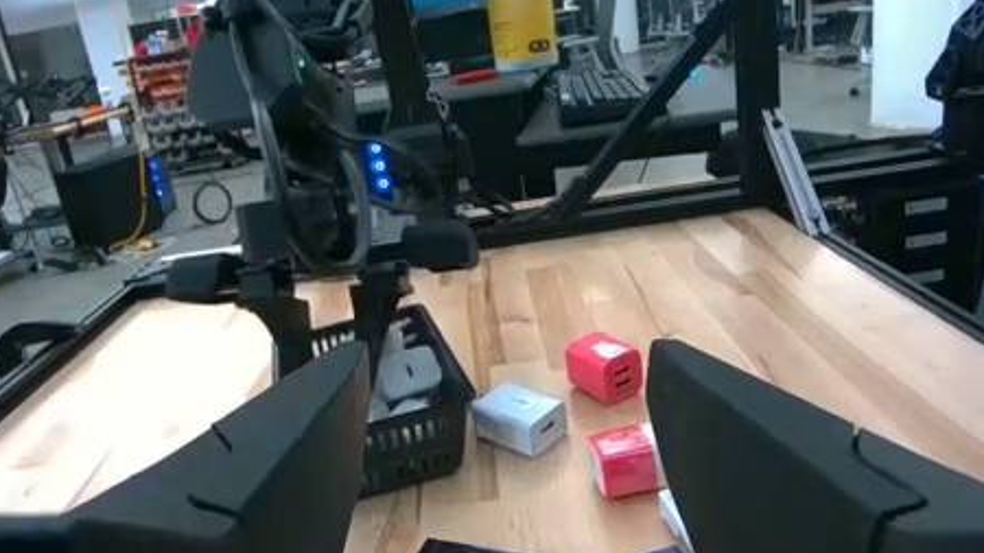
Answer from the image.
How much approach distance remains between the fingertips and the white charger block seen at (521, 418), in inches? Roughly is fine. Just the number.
10
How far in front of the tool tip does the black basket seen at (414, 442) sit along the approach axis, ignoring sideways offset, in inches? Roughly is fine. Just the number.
9
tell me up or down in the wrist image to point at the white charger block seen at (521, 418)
down
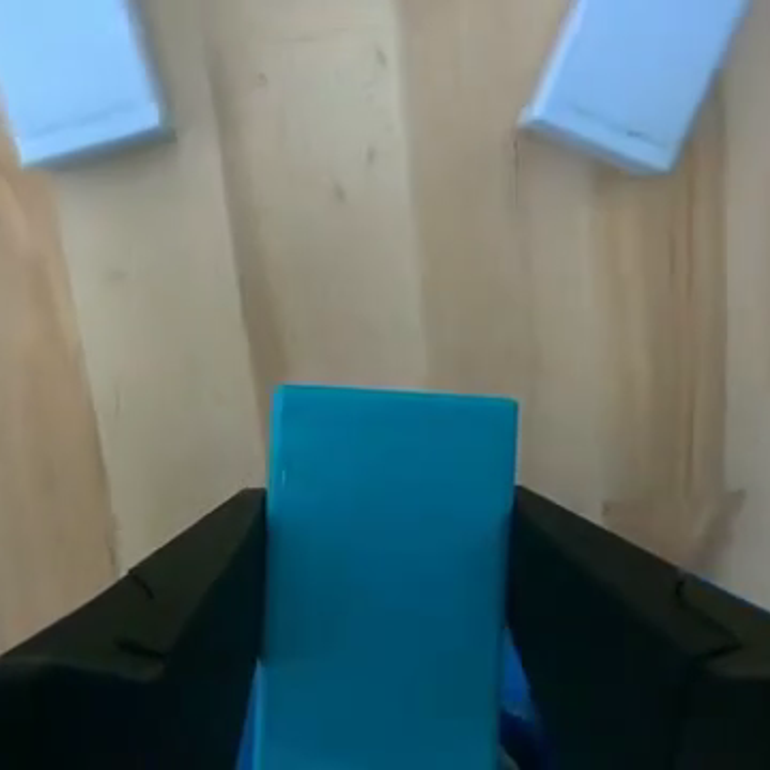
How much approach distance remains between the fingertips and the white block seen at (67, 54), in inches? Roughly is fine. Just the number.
3
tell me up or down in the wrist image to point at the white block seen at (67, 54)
up
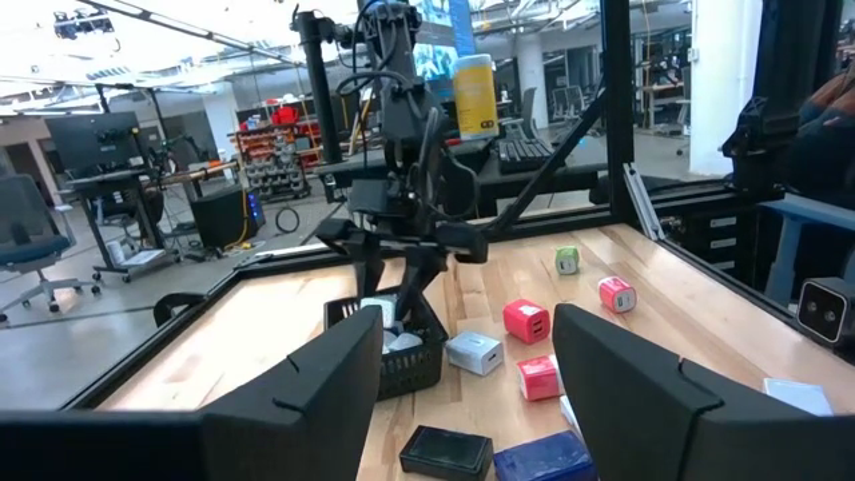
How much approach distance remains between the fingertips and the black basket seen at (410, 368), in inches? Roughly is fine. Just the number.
9
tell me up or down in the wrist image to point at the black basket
down
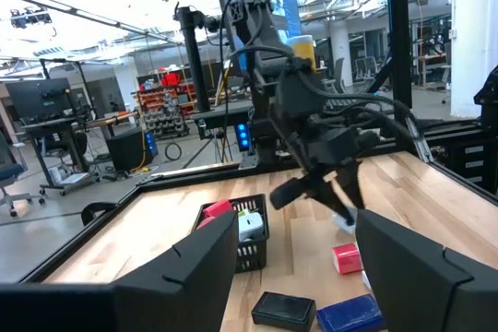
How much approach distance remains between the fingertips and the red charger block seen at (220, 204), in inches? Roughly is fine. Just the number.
14
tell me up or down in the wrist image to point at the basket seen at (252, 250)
down
